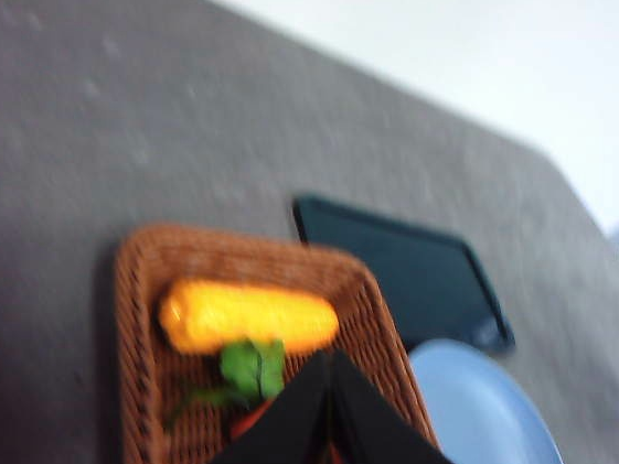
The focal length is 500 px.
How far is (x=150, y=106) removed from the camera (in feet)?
1.559

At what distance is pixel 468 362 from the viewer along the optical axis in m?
0.471

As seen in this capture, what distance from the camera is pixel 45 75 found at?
42.6cm

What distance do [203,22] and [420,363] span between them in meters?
0.474

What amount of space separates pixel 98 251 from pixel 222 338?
0.386ft

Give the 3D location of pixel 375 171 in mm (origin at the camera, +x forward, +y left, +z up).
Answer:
(639, -85, 78)

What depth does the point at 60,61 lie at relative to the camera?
446 mm

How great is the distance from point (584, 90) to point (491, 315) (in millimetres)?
664

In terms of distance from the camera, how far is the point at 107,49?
49.1 cm

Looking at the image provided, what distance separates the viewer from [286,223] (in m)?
0.480

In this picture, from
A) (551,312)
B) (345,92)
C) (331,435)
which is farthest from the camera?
(345,92)

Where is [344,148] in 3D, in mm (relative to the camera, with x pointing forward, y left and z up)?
(631, -45, 106)

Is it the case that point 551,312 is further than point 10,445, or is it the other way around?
point 551,312

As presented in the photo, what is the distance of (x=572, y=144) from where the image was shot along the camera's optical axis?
1.118 m

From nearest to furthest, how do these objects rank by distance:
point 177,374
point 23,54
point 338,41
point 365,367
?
point 177,374 < point 365,367 < point 23,54 < point 338,41

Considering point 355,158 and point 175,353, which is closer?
point 175,353

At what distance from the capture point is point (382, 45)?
0.817 m

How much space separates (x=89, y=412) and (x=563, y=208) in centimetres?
94.9

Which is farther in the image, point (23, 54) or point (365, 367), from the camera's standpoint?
point (23, 54)

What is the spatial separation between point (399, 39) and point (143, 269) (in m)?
0.672

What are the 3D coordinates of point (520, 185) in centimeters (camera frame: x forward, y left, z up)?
(91.8, -39.2, 8.6)

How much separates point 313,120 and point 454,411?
0.374 m

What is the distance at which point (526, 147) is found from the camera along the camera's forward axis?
1.104m
